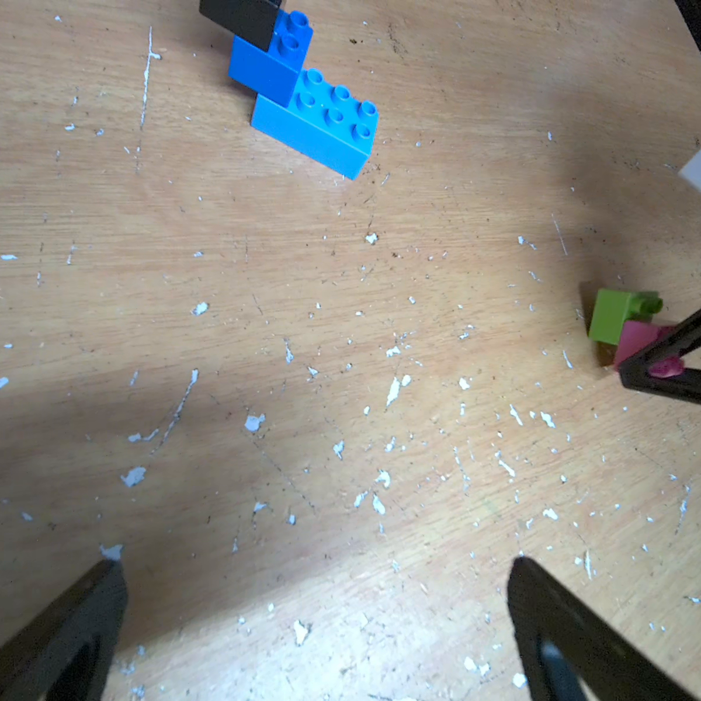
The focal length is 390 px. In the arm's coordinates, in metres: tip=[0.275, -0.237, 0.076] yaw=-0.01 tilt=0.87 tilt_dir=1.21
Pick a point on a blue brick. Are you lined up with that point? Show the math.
Blue brick: pixel (326, 125)
Spot straight below the gripper: (241, 546)
Gap right in the image ≈ 0.029 m
Gap up in the image ≈ 0.187 m
Image right, in the arm's axes = (cos(yaw), sin(yaw)) = (cos(-0.01), sin(-0.01)) = (1.000, -0.010)
Image up, in the arm's axes = (-sin(yaw), cos(yaw)) = (0.010, 1.000)
Move = gap right * image right + gap up * image up = 0.029 * (1.000, -0.010) + 0.187 * (0.010, 1.000) = (0.031, 0.187) m
Goal = tip + move = (0.275, -0.237) + (0.031, 0.187) = (0.306, -0.050) m
Distance to move = sqrt(0.031^2 + 0.187^2) = 0.190 m
Lined up (within 0.02 m)? 0.190 >= 0.02, so no
